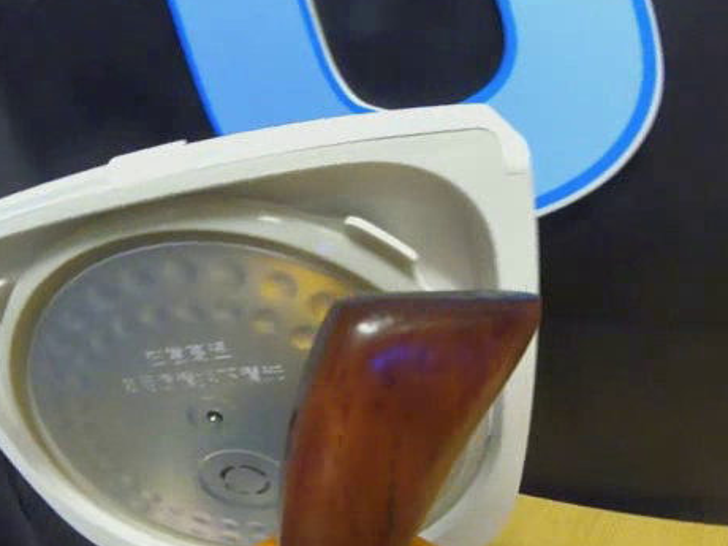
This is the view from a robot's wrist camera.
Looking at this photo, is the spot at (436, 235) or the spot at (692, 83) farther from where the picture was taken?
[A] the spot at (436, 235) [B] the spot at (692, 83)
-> [B] the spot at (692, 83)
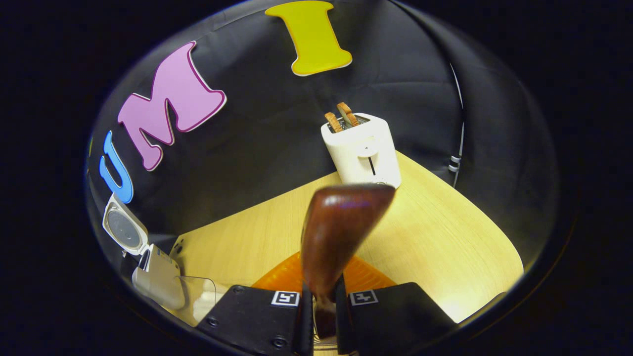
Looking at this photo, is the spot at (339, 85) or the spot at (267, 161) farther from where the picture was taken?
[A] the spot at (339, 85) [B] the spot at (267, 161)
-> [B] the spot at (267, 161)
